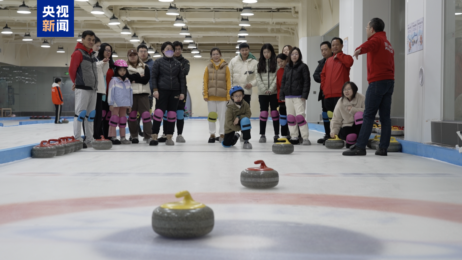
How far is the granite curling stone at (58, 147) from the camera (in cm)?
470.3
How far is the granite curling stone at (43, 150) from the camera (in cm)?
453.9
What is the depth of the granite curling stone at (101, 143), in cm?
541.4
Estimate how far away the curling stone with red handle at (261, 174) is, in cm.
268.6
